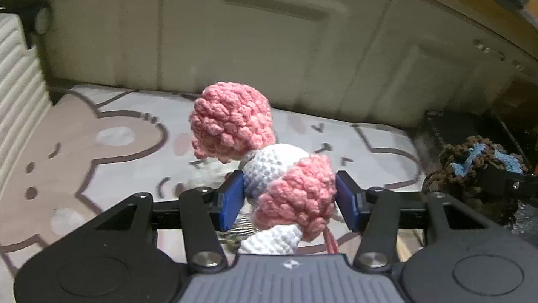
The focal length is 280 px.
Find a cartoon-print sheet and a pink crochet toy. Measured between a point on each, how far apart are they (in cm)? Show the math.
Cartoon-print sheet: pixel (105, 145), depth ≈ 36.7 cm
Pink crochet toy: pixel (231, 119), depth ≈ 15.1 cm
Offset in the image plane ≈ 25.9 cm
Depth offset = 36.7 - 15.1 = 21.6 cm
Distance = √(offset in the image plane² + depth offset²) = √(25.9² + 21.6²) = 33.7 cm
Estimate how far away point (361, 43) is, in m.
0.458
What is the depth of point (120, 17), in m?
0.377
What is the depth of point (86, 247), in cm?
5.3
